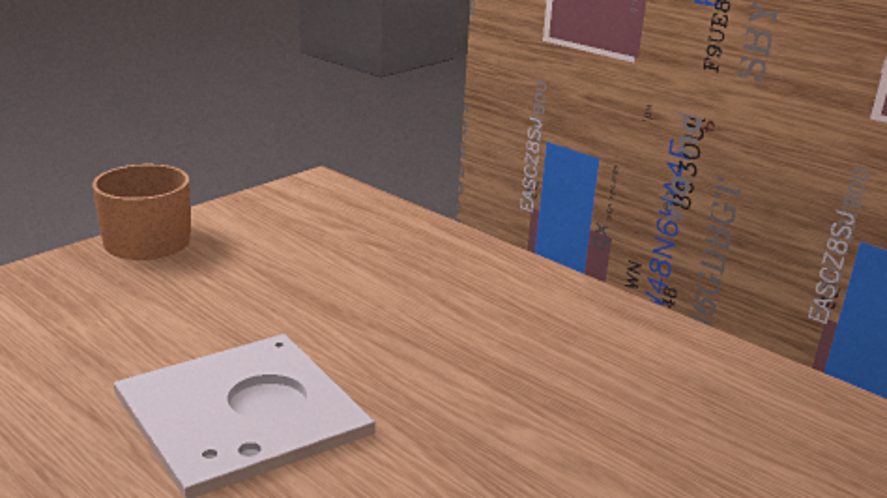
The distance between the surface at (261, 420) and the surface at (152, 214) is 9.4 in.
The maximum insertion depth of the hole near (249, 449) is 0.2 in.
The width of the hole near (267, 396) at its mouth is 1.8 in.
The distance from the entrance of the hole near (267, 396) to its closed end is 0.3 in.
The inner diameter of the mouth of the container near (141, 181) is 2.6 in.
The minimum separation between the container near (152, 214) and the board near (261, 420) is 6.2 in.
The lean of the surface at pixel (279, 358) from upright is 90 degrees.
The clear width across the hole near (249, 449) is 0.5 in.
